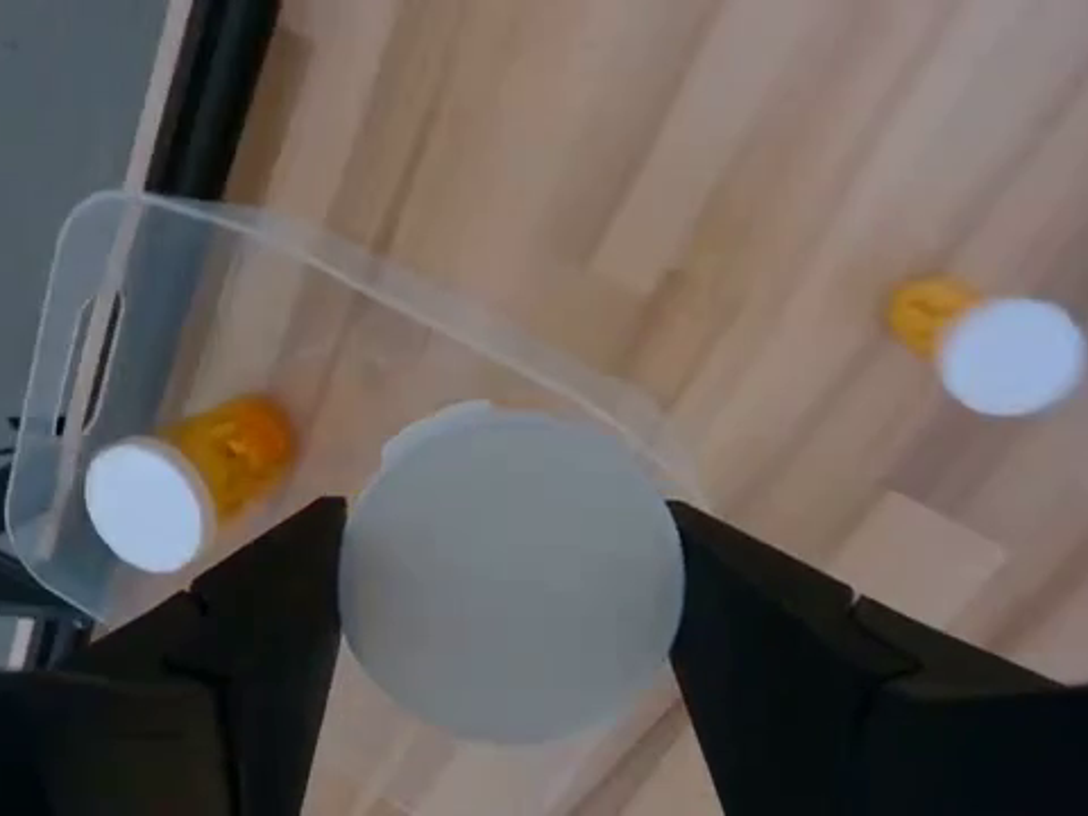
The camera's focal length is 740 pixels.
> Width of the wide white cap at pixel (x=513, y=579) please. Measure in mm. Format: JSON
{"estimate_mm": 44}
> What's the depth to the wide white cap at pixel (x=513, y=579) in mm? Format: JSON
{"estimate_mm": 94}
